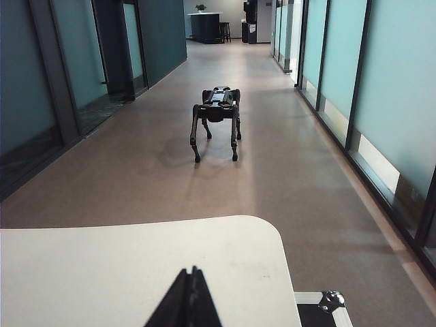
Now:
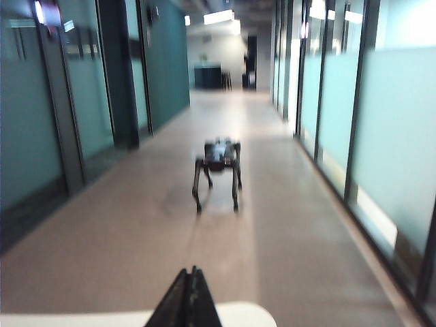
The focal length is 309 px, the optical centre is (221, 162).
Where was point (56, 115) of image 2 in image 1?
[45, 61]
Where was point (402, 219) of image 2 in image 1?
[405, 165]
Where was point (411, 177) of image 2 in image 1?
[419, 120]
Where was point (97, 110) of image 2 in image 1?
[89, 57]
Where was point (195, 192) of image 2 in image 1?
[194, 142]
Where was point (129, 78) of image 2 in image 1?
[121, 24]
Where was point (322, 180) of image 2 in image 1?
[323, 132]
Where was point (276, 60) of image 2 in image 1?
[278, 6]
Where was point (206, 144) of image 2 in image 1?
[204, 91]
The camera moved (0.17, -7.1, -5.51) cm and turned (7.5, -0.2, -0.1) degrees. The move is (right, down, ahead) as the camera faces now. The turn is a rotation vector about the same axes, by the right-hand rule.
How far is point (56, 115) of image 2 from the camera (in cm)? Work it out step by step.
In image 1: (45, 61)
Lens distortion: small
Corrected for the turn = (45, 61) rotated by (-7.5, 0.2, 0.1) degrees = (52, 104)
Shift in y = 104 - 115 = -11 px
Pixels from centre = 104 - 162 = -58 px
Depth = (focal length * move down - pixels from centre * move ahead) / shift = (309 * (-7.1) - (-58) * (-5.51)) / (-11) = (-2193.9 - 319.58) / (-11) = -2513.48 / (-11) = 228.5 cm
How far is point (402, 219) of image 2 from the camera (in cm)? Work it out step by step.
In image 1: (405, 165)
Lens distortion: small
Corrected for the turn = (405, 165) rotated by (-7.5, 0.2, 0.1) degrees = (408, 206)
Shift in y = 206 - 219 = -13 px
Pixels from centre = 206 - 162 = 44 px
Depth = (focal length * move down - pixels from centre * move ahead) / shift = (309 * (-7.1) - 44 * (-5.51)) / (-13) = (-2193.9 - (-242.44)) / (-13) = -1951.46 / (-13) = 150.1 cm
